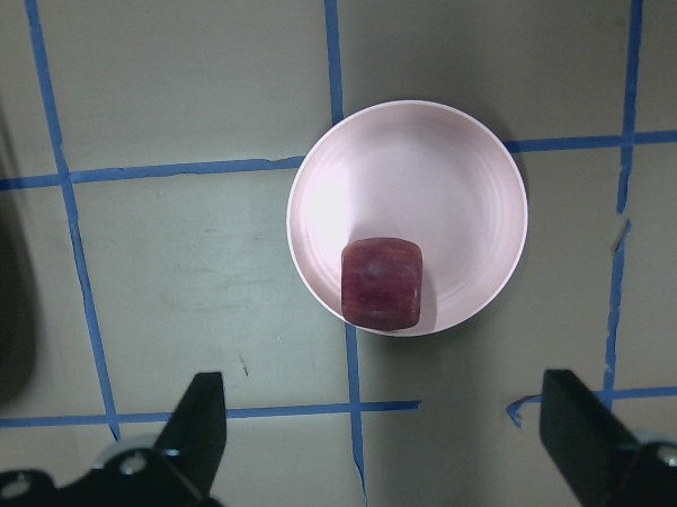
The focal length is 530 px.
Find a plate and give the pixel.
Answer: (413, 174)
